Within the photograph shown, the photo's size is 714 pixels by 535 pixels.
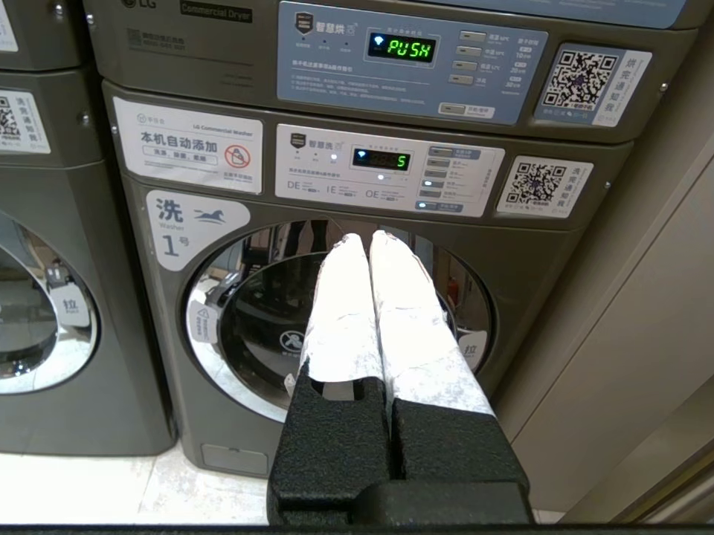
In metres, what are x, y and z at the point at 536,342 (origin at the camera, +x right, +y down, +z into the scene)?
(0.332, 0.140, 0.918)

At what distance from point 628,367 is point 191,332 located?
77.2 cm

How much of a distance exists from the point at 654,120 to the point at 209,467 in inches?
45.49

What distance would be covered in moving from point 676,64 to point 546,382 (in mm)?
577

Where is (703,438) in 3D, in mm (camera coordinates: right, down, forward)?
(259, 128, 374)

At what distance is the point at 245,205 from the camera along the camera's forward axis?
0.654 m

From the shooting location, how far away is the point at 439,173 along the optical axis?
0.619m

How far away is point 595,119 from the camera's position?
1.907ft

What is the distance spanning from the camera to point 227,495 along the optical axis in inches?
46.05

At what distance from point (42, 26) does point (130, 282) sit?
1.403 ft

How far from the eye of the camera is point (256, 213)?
0.661m

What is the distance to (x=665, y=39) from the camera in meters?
0.524

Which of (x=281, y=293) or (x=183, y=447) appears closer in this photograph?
(x=281, y=293)

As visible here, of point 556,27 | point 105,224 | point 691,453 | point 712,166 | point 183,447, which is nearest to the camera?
point 691,453

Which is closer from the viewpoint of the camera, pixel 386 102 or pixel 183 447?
pixel 386 102

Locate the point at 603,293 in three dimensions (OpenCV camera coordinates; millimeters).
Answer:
(380, 39, 769)

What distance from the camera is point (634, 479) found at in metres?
0.466

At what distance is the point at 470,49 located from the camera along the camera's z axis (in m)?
0.516

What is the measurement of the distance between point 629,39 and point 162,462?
4.165ft

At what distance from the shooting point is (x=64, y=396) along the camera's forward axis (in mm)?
992

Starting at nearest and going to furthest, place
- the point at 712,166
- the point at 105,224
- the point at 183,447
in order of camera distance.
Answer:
the point at 712,166 → the point at 105,224 → the point at 183,447

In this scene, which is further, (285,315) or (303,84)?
(285,315)
